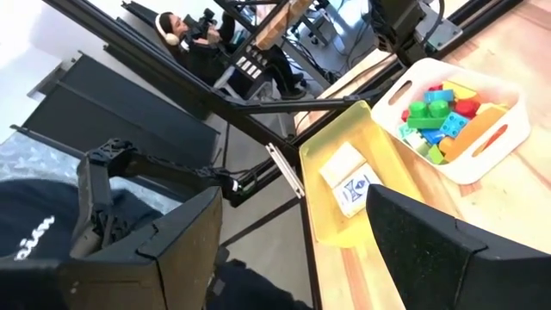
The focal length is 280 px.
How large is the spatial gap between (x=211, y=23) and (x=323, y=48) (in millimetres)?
1190

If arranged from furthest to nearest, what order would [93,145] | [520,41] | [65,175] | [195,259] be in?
[93,145]
[65,175]
[520,41]
[195,259]

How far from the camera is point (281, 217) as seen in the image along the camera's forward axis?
6.744 feet

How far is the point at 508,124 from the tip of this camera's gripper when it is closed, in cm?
38.1

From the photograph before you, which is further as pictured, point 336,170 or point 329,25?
point 329,25

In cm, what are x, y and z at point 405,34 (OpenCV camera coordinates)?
(24.6, -22.0, 51.9)

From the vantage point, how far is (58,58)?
3.465 metres

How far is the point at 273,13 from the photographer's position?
1604 millimetres

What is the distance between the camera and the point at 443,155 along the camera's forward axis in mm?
423

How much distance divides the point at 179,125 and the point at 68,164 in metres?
1.236

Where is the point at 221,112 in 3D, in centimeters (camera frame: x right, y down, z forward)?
(-11.7, -9.1, 62.6)

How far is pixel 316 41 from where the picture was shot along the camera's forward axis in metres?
2.736

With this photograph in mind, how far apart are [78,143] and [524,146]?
297.0 centimetres

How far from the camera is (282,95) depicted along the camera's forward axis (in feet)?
7.205

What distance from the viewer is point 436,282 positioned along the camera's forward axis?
6.9cm

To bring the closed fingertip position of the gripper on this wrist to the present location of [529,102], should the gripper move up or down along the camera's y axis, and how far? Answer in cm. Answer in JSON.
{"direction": "up", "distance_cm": 9.3}

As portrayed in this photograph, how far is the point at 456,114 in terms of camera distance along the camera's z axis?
1.342 ft

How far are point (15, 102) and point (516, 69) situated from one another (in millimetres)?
4041

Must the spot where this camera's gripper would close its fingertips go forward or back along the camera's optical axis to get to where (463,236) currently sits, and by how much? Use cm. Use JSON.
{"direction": "back", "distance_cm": 4.4}

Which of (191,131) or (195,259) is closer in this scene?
(195,259)

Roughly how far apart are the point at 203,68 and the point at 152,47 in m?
1.470

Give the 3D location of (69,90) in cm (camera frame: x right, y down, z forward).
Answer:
(-197.2, -59.7, 266.5)

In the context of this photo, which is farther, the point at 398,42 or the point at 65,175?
the point at 65,175

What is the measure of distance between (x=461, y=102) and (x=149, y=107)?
3.239 m

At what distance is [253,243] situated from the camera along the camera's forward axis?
2.149m

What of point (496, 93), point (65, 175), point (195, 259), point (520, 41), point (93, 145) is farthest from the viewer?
point (93, 145)

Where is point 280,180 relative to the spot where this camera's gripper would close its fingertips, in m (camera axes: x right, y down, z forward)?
(0.038, 0.204, 2.176)
